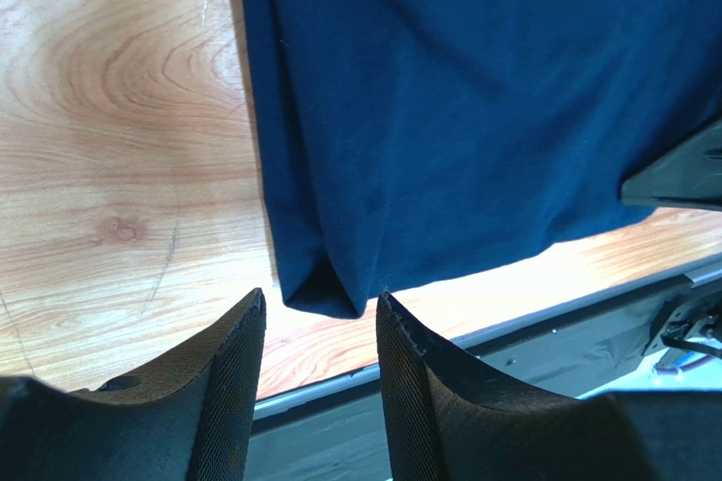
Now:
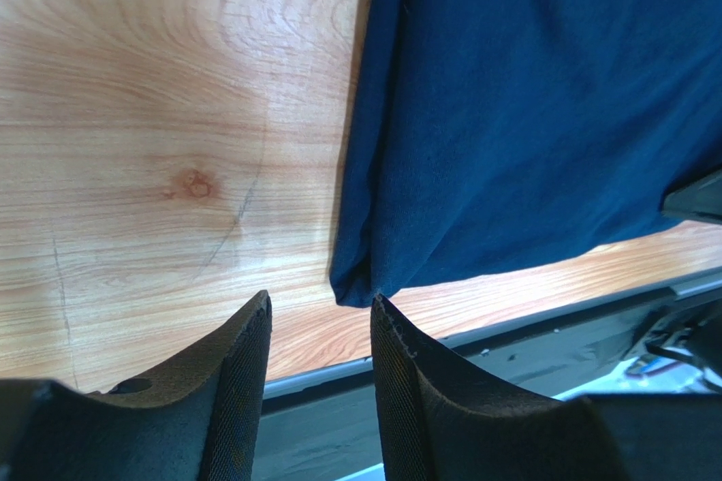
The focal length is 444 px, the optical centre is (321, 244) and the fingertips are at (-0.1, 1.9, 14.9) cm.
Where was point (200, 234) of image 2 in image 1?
[137, 272]
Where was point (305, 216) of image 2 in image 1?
[237, 247]
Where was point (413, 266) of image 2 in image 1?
[367, 272]
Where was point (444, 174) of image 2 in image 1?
[368, 182]
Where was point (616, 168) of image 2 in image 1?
[552, 163]
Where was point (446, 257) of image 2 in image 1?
[391, 262]
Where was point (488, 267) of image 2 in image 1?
[436, 270]
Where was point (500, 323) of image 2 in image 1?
[488, 328]
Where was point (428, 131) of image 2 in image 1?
[343, 148]
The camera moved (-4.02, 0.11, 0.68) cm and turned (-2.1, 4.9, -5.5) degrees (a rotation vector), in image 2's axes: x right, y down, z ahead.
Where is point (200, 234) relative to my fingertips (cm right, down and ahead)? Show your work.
In image 1: (137, 272)
Lens distortion: small
Corrected for the turn = (137, 272) rotated by (2.1, -4.9, 5.5) degrees = (90, 236)
Shift in x = 90 - 200 = -110 px
Pixels from centre = 90 - 321 = -231 px
Depth = (focal length * move right - pixels from centre * move ahead) / shift = (444 * (-4.02) - (-231) * 0.68) / (-110) = (-1784.88 - (-157.08)) / (-110) = -1627.8 / (-110) = 14.8 cm
Right of the camera = (x - centre x) * depth / focal length = (200 - 321) * 14.8 / 444 = -4.0 cm
Down from the camera = (y - centre y) * depth / focal length = (234 - 244) * 14.8 / 444 = -0.3 cm
From the fingertips = (right, down, depth) - fingertips = (-4.0, -0.3, 14.8) - (-0.1, 1.9, 14.9) = (-3.9, -2.2, -0.1) cm
Would closing now pinch that exact spot? no
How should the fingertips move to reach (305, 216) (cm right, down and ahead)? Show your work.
In image 1: (237, 247)
Lens distortion: small
Corrected for the turn = (237, 247) rotated by (2.1, -4.9, 5.5) degrees = (198, 221)
Shift in x = 198 - 305 = -107 px
Pixels from centre = 198 - 321 = -123 px
Depth = (focal length * move right - pixels from centre * move ahead) / shift = (444 * (-4.02) - (-123) * 0.68) / (-107) = (-1784.88 - (-83.64)) / (-107) = -1701.24 / (-107) = 15.9 cm
Right of the camera = (x - centre x) * depth / focal length = (305 - 321) * 15.9 / 444 = -0.6 cm
Down from the camera = (y - centre y) * depth / focal length = (216 - 244) * 15.9 / 444 = -1.0 cm
From the fingertips = (right, down, depth) - fingertips = (-0.6, -1.0, 15.9) - (-0.1, 1.9, 14.9) = (-0.5, -2.9, 1.0) cm
Would closing now pinch that exact spot? no
